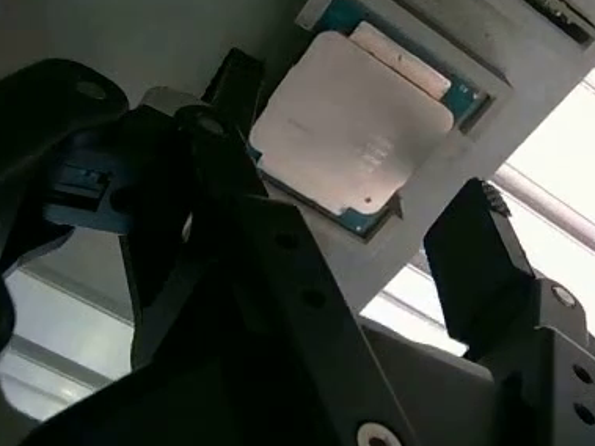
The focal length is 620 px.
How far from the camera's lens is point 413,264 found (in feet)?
0.680

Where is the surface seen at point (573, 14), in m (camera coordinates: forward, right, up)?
(0.126, 0.058, 0.044)

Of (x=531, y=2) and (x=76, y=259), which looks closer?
(x=531, y=2)

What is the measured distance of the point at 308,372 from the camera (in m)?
0.070

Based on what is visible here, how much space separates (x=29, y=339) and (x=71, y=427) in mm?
188

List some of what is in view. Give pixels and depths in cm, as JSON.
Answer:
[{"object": "cpu", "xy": [352, 138], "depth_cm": 16.0}]

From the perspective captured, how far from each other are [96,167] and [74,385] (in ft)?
0.558

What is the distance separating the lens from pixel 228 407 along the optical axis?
0.073m

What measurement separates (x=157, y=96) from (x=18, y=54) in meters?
0.068

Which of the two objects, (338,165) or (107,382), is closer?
(338,165)

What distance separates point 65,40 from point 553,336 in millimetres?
139

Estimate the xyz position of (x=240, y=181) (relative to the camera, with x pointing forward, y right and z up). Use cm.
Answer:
(10.4, -0.9, 0.7)

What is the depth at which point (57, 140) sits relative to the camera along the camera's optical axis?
9.3 cm

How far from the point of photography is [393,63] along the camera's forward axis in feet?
0.493

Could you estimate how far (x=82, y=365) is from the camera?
242 mm

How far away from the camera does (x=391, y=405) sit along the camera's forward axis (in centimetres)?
7.2

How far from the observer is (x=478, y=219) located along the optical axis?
14.0cm

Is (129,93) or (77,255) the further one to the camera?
(77,255)
